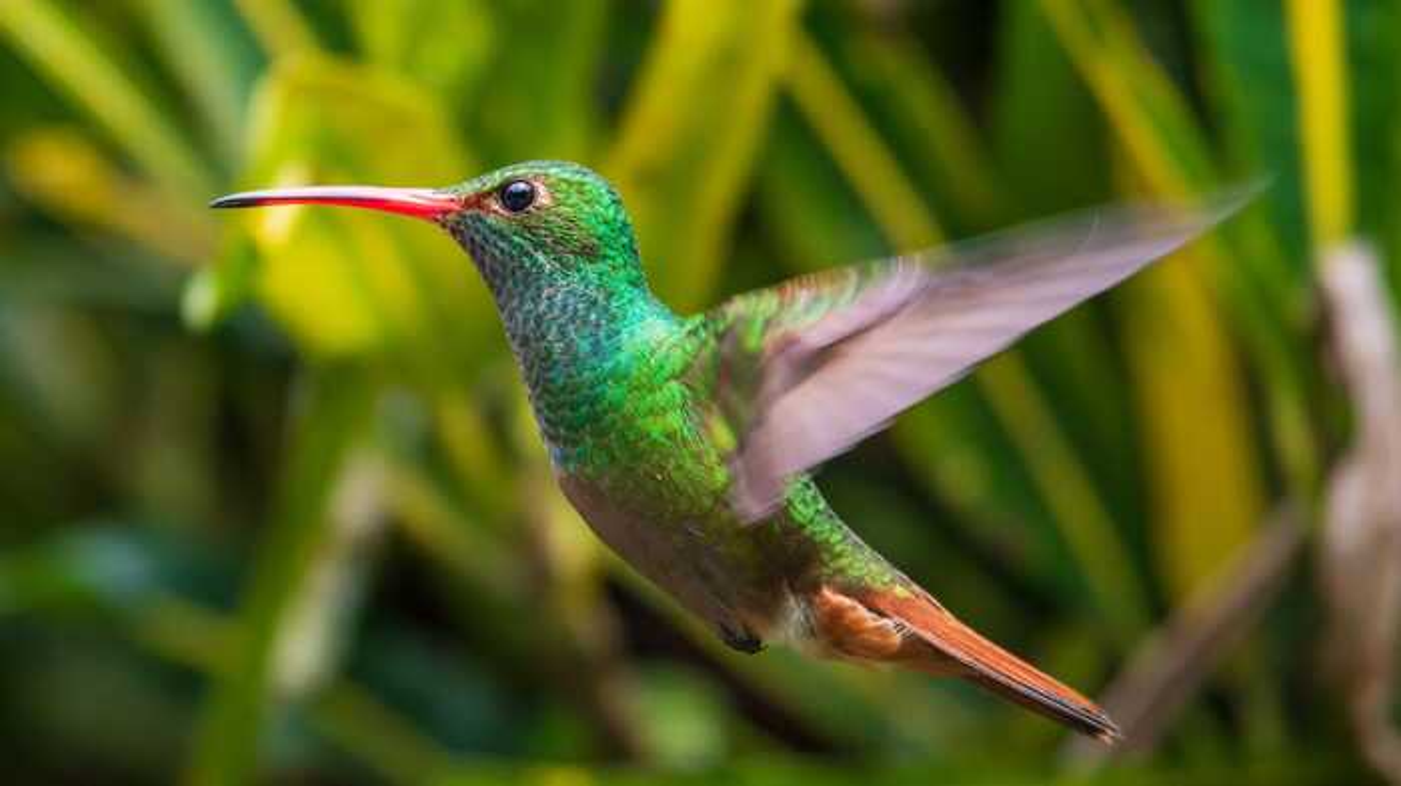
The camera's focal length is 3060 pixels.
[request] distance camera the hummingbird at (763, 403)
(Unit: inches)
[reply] ~10.8 in
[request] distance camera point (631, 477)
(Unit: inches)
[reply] ~11.5 in
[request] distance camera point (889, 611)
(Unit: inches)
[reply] ~12.3 in
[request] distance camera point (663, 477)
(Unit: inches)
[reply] ~11.5 in
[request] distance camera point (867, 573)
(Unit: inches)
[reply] ~12.5 in
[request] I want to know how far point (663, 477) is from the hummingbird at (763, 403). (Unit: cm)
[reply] ~2.2 cm
